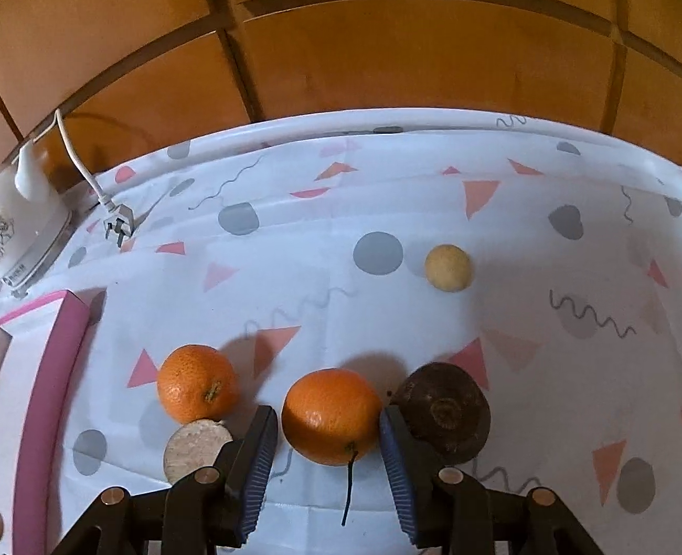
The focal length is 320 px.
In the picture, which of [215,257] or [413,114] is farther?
[413,114]

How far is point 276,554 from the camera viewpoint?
9.6cm

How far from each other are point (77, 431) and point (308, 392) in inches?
6.58

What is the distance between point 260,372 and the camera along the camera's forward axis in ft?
0.52

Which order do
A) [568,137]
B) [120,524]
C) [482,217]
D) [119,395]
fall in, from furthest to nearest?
[568,137] → [482,217] → [119,395] → [120,524]

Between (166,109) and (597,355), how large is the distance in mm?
438

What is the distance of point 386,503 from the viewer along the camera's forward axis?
0.357 feet

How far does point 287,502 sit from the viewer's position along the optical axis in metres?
0.11

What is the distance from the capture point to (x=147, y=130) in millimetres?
308

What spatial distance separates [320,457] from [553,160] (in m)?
0.30

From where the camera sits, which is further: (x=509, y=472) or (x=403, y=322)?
(x=403, y=322)

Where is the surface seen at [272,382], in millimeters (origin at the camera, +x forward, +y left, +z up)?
(153, 35, -52)

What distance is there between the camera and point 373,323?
0.555ft

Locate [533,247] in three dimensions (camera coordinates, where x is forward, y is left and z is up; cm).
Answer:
(18.4, -12.5, 2.4)

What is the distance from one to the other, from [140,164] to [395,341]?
348 millimetres

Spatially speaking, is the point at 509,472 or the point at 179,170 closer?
the point at 509,472

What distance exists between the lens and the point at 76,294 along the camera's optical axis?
8.61 inches

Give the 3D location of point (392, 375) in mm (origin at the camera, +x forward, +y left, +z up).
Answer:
(149, -25, -47)

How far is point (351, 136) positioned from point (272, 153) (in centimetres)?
7.5

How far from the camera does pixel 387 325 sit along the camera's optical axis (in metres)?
0.17

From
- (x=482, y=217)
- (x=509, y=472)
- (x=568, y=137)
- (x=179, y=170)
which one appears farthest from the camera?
(x=179, y=170)

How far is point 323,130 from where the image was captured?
11.57 inches

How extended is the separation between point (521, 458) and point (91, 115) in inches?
20.35
